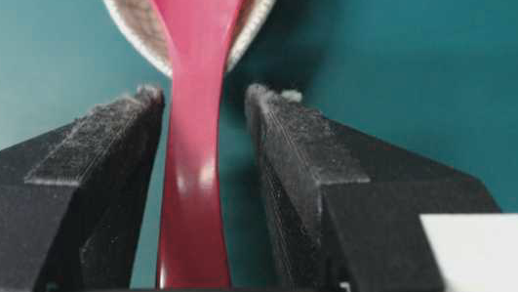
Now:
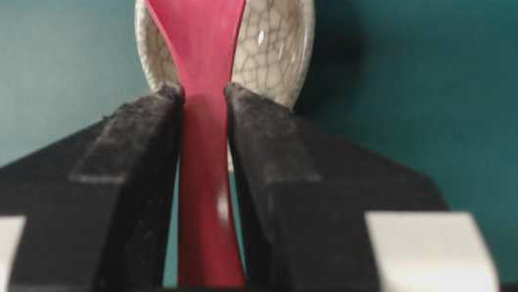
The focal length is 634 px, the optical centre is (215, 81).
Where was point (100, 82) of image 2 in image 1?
[45, 22]
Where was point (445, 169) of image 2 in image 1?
[438, 105]
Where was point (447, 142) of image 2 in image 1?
[439, 75]
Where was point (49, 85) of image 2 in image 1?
out of view
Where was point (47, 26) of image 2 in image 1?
out of view
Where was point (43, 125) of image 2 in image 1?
out of view
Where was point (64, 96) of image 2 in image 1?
[2, 37]
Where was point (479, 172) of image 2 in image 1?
[477, 107]
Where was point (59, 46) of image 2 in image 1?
out of view
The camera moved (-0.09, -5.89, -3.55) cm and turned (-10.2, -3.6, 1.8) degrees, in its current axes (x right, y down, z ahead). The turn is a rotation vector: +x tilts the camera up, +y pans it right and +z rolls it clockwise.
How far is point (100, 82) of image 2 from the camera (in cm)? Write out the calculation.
Same point in image 1: (45, 22)
Lens distortion: small
Corrected for the turn = (45, 22) rotated by (10.2, 3.6, -1.8) degrees = (79, -88)
Disparity in y = -88 - 82 = -170 px
Pixels from centre = -88 - 81 = -169 px
Depth = (focal length · move down - pixels from centre · move ahead) / disparity = (634 · (-5.89) - (-169) · (-3.55)) / (-170) = (-3734.26 - 599.95) / (-170) = -4334.21 / (-170) = 25.5 cm
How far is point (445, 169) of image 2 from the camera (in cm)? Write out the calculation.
Same point in image 1: (438, 105)
Lens distortion: small
Corrected for the turn = (438, 105) rotated by (10.2, 3.6, -1.8) degrees = (485, -17)
Disparity in y = -17 - 169 = -186 px
Pixels from centre = -17 - 81 = -98 px
Depth = (focal length · move down - pixels from centre · move ahead) / disparity = (634 · (-5.89) - (-98) · (-3.55)) / (-186) = (-3734.26 - 347.9) / (-186) = -4082.16 / (-186) = 21.9 cm
